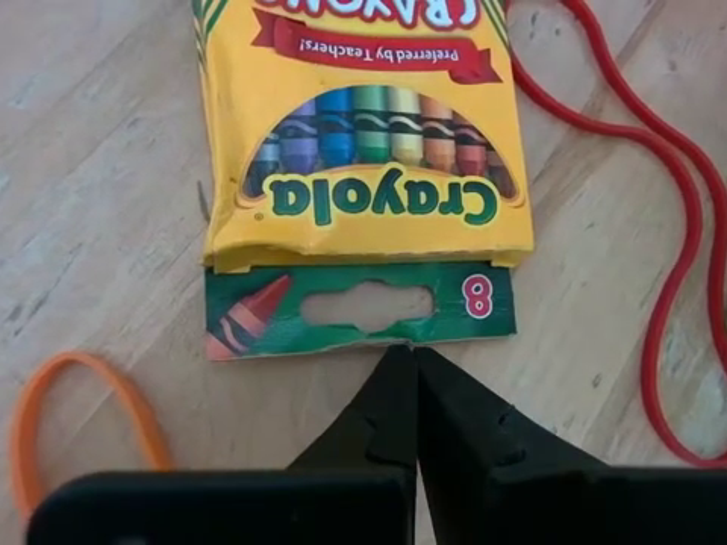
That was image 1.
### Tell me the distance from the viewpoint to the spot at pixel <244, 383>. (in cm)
Around 9.9 centimetres.

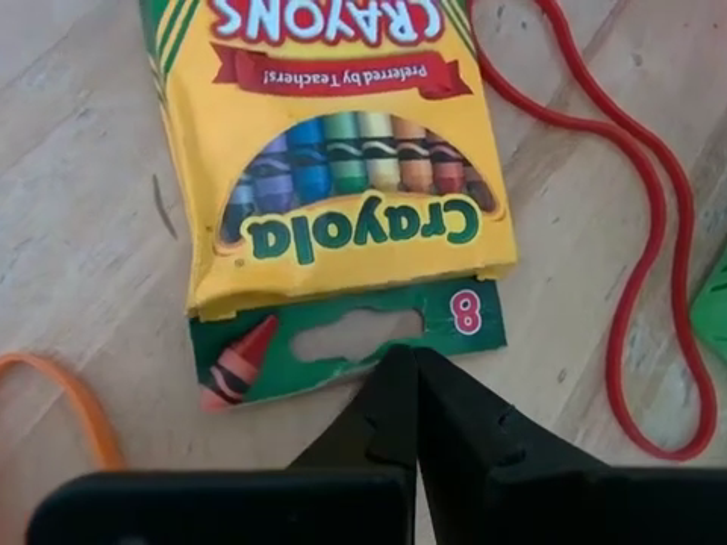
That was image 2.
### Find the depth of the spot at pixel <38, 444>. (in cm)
Around 8.8 centimetres.

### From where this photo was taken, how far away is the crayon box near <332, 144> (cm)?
Around 9.7 centimetres.

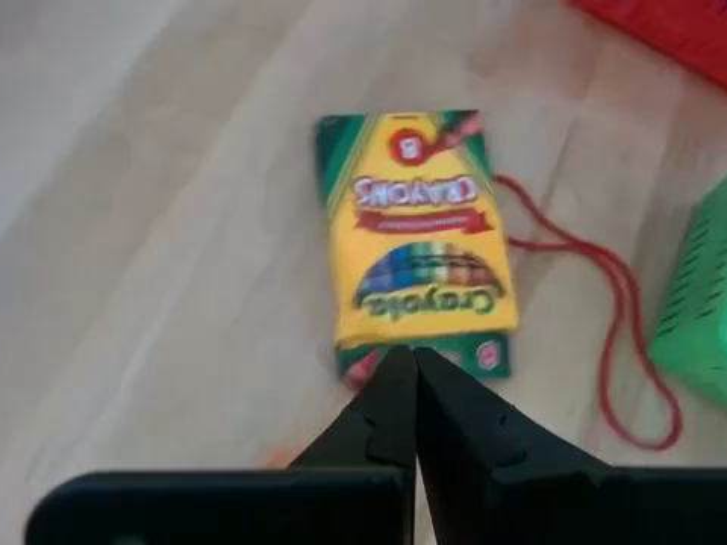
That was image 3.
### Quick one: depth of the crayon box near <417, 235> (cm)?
Around 19.3 centimetres.

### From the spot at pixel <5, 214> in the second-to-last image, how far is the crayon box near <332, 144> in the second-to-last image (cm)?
Around 6.3 centimetres.

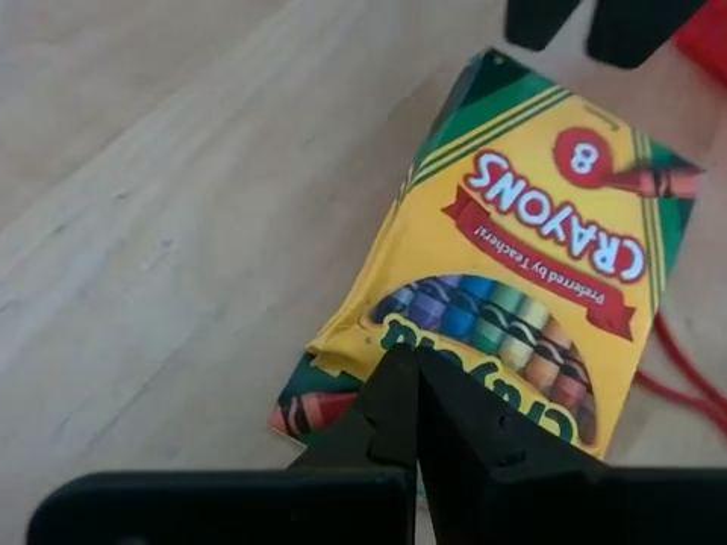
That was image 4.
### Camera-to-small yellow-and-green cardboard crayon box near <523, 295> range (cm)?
Around 9.7 centimetres.

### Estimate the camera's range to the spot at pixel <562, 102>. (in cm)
Around 11.3 centimetres.

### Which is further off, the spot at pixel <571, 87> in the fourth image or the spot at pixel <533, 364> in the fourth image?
The spot at pixel <571, 87> in the fourth image.

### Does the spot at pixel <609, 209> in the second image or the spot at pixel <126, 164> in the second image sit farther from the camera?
The spot at pixel <609, 209> in the second image.

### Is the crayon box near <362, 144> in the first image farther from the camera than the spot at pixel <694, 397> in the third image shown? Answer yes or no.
No.

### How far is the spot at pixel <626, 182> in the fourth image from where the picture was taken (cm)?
Around 10.9 centimetres.

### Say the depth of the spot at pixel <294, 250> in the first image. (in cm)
Around 8.9 centimetres.

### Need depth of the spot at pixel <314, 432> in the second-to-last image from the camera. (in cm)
Around 17.8 centimetres.

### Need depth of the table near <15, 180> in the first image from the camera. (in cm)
Around 9.4 centimetres.

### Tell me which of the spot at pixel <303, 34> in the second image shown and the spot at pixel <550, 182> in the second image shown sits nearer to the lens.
The spot at pixel <303, 34> in the second image shown.

